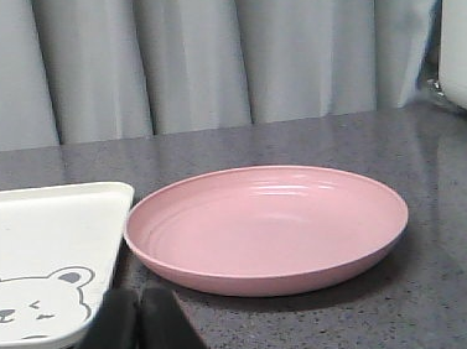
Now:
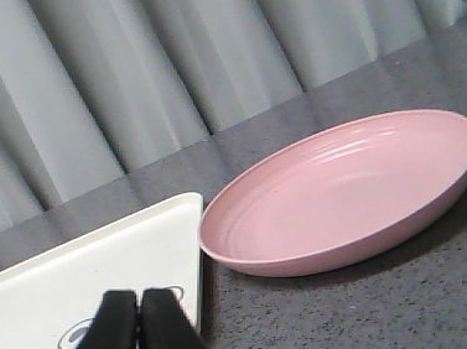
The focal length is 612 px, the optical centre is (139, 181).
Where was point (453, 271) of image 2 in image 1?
[351, 330]
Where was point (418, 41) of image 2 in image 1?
[366, 111]
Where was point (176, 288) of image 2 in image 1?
[87, 271]
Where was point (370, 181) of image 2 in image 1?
[296, 225]
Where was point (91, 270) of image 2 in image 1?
[2, 227]
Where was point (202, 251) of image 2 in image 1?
[124, 243]
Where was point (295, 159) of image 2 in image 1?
[232, 183]
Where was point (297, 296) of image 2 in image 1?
[203, 311]
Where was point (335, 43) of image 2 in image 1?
[294, 88]
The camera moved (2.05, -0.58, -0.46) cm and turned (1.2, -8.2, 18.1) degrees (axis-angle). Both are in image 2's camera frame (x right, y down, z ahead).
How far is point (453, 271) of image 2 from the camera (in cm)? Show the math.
In image 1: (351, 330)
Lens distortion: small
With the camera's turn undone = (351, 330) rotated by (-1.2, 8.2, -18.1) degrees = (497, 261)
Disparity in x = 497 - 453 = 44 px
Pixels from centre = 497 - 139 = 358 px
Depth = (focal length * move right - pixels from centre * move ahead) / disparity = (612 * 2.05 - 358 * (-0.46)) / 44 = (1254.6 - (-164.68)) / 44 = 1419.28 / 44 = 32.3 cm
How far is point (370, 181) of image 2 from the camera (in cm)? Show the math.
In image 1: (296, 225)
Lens distortion: small
With the camera's turn undone = (296, 225) rotated by (-1.2, 8.2, -18.1) degrees = (401, 172)
Disparity in x = 401 - 370 = 31 px
Pixels from centre = 401 - 139 = 262 px
Depth = (focal length * move right - pixels from centre * move ahead) / disparity = (612 * 2.05 - 262 * (-0.46)) / 31 = (1254.6 - (-120.52)) / 31 = 1375.12 / 31 = 44.4 cm
